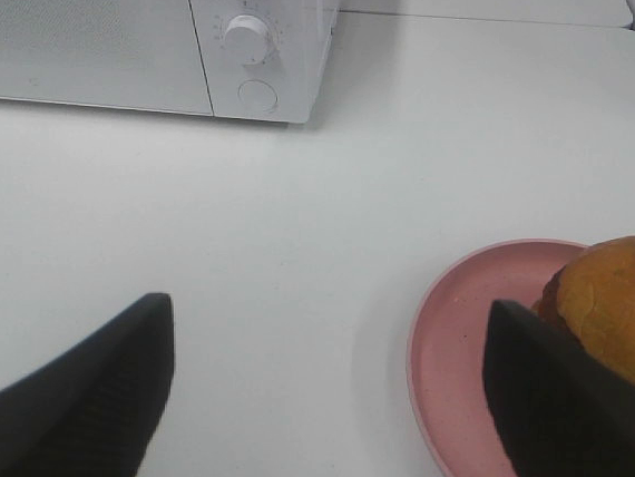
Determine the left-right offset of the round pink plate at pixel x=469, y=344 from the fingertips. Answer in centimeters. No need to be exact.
9 cm to the right
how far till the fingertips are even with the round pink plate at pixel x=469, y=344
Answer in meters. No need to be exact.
0.21 m
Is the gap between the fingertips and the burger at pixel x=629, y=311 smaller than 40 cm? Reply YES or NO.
YES
